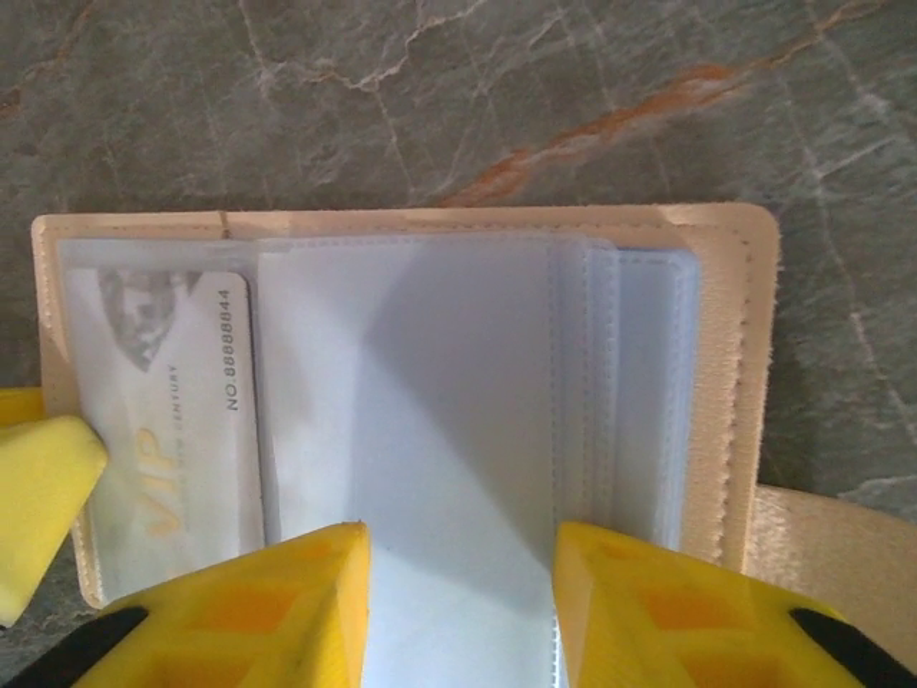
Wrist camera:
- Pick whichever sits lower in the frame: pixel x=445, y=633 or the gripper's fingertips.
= pixel x=445, y=633
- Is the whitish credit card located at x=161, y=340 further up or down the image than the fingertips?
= up
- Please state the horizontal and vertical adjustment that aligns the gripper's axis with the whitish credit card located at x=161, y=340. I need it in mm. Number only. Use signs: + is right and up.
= [-65, 20]
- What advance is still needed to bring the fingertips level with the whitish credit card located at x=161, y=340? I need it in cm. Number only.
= 4
